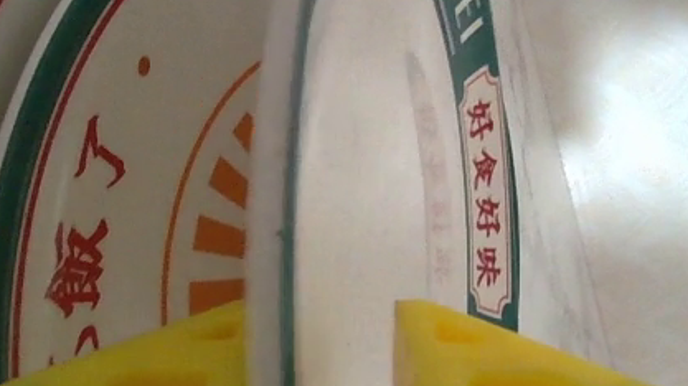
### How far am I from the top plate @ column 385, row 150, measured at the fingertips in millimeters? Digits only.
54

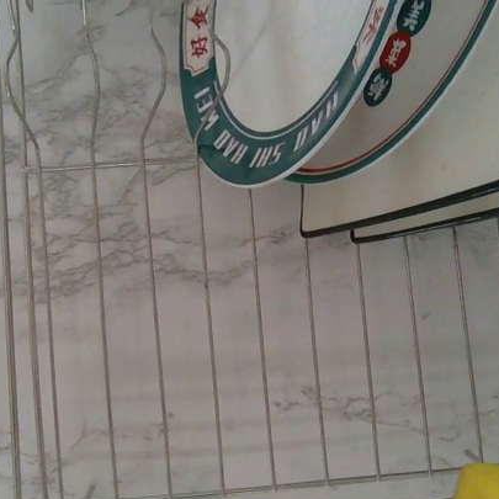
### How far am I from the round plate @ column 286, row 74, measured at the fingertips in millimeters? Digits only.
198

